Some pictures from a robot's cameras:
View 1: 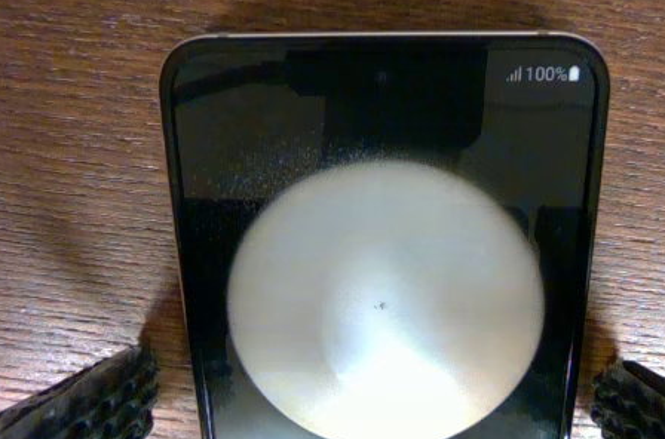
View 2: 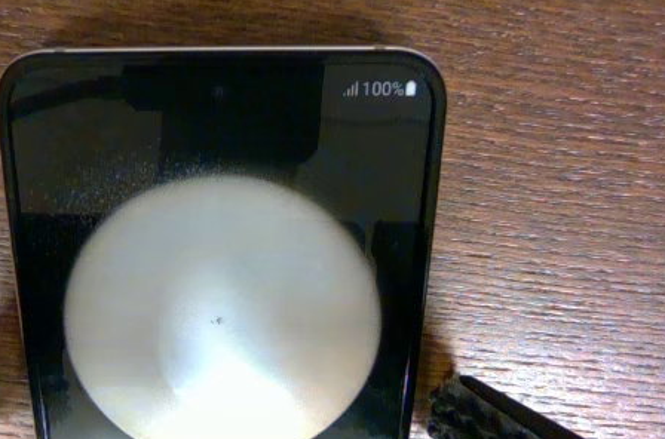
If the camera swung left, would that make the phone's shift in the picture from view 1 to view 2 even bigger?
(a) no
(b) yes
(a) no
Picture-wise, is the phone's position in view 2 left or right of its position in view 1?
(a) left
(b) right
(a) left
